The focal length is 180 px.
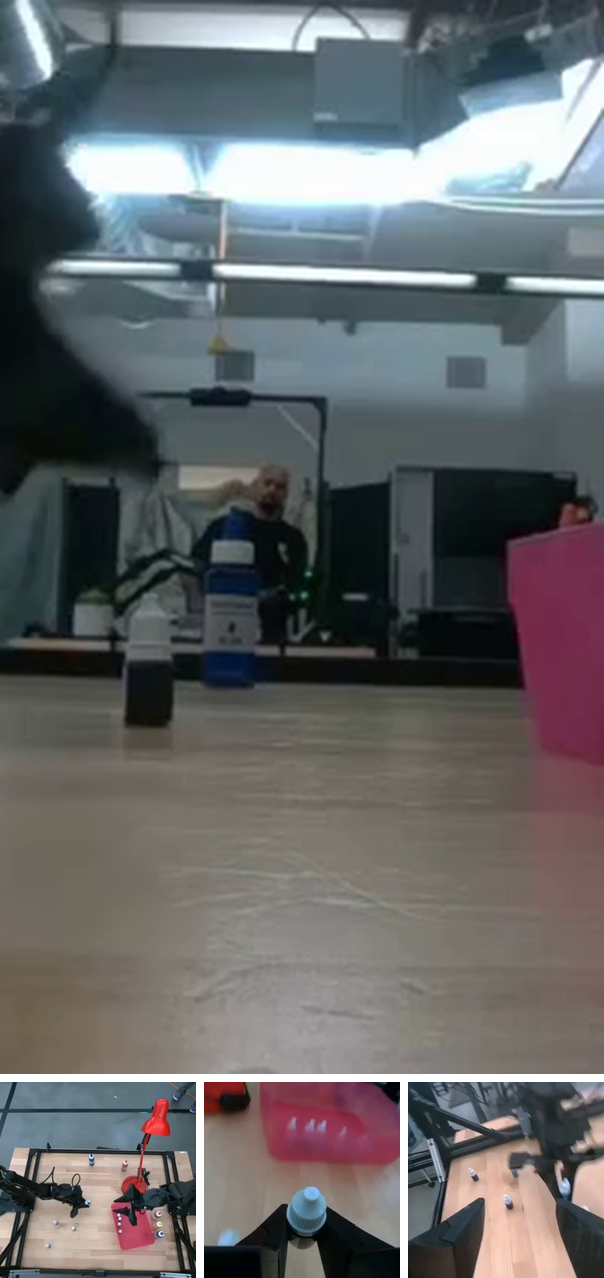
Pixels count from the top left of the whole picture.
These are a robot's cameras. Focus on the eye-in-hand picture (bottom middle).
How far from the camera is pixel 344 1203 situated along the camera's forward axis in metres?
0.249

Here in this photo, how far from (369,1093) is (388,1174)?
18.9 cm

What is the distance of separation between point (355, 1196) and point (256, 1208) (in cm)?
14.6

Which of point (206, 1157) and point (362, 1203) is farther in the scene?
point (362, 1203)

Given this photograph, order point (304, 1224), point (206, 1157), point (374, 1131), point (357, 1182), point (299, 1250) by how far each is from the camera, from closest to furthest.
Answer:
point (304, 1224) < point (299, 1250) < point (206, 1157) < point (357, 1182) < point (374, 1131)

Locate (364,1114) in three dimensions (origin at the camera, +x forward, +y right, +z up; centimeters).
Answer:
(41.2, 14.0, 14.7)

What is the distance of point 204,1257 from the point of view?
3.4 cm

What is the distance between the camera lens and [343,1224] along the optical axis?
0.255ft

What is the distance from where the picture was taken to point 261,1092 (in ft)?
1.005

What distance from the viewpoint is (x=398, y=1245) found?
23.6 centimetres

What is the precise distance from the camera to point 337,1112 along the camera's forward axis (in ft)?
1.350

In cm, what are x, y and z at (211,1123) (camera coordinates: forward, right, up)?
(25.9, -14.0, 8.7)

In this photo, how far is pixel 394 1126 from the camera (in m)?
0.347

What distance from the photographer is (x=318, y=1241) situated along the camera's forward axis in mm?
90

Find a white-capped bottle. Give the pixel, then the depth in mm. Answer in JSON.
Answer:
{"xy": [307, 1212], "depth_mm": 77}

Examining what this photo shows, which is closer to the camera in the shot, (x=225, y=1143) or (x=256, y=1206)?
(x=256, y=1206)

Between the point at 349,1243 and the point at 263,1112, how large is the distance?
0.287 m

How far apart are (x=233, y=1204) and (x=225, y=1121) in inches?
6.04
